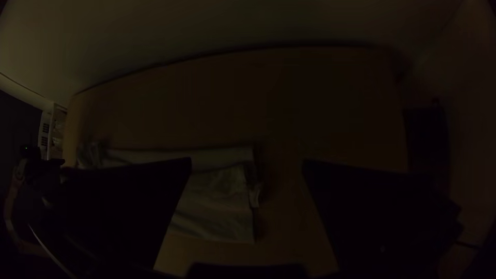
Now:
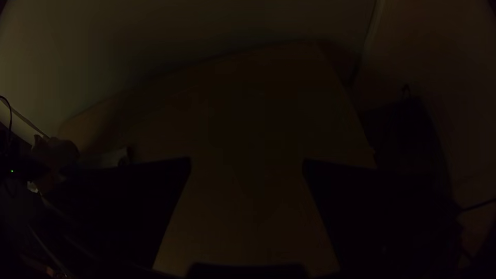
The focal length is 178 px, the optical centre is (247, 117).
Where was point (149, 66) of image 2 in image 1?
[182, 43]
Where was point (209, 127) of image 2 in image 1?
[262, 142]
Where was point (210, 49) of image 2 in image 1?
[265, 33]
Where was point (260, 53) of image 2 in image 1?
[326, 53]
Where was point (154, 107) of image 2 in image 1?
[190, 99]
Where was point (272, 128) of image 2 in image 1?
[332, 156]
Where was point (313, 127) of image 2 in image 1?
[370, 161]
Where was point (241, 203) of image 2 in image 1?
[287, 227]
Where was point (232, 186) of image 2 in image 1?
[281, 211]
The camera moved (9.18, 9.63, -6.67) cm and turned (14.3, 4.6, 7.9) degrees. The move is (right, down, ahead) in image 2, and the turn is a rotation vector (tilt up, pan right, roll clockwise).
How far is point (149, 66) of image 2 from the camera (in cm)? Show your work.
In image 1: (182, 43)
Lens distortion: too large to triangulate
Depth by eye ~ 45.5 cm
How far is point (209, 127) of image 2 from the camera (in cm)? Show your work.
In image 1: (262, 142)
Lens distortion: small
With the camera's turn undone = (262, 142) rotated by (-14.3, -4.6, -7.9) degrees = (255, 188)
Shift in y = 188 - 127 = 61 px
Pixels from centre = 188 - 117 = 71 px
Depth = (focal length * move down - pixels from centre * move ahead) / shift = (178 * 9.63 - 71 * (-6.67)) / 61 = (1714.14 - (-473.57)) / 61 = 2187.71 / 61 = 35.9 cm
